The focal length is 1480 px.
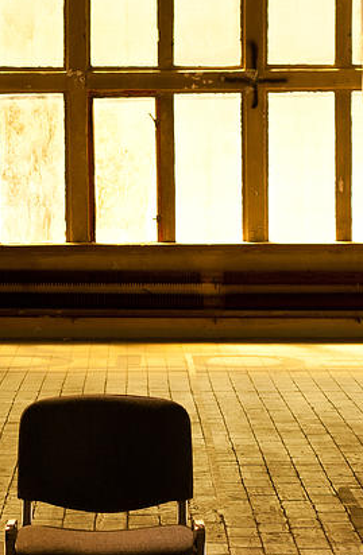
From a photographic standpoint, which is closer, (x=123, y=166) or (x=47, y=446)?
(x=47, y=446)

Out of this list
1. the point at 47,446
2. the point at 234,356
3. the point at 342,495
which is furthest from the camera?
the point at 234,356

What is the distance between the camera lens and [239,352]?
45.0 ft

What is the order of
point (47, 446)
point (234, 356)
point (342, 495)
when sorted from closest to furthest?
1. point (47, 446)
2. point (342, 495)
3. point (234, 356)

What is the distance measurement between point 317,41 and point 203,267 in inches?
98.2

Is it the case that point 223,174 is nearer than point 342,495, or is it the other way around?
point 342,495

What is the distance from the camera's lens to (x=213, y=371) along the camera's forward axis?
12.3 m

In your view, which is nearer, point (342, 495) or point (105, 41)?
point (342, 495)

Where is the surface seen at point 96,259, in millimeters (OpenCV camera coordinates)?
(-838, -179, 14591)

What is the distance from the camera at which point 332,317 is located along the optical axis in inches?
578

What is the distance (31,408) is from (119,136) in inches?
402

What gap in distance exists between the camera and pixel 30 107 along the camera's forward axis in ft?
48.2

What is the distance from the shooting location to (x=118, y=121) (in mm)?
14778

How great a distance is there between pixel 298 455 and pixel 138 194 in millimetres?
6417

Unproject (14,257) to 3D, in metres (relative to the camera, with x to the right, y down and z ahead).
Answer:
(-1.65, -0.19, 14.53)

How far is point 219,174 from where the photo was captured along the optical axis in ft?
48.4

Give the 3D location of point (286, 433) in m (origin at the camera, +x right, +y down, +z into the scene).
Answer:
(0.67, 1.00, 9.44)

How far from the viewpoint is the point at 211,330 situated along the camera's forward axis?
1462cm

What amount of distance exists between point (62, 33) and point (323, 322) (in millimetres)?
3840

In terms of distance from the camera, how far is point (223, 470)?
27.0 feet

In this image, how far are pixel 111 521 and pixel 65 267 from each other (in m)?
7.66

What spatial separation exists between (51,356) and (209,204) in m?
2.52

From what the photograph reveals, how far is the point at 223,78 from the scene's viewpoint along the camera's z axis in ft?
48.3
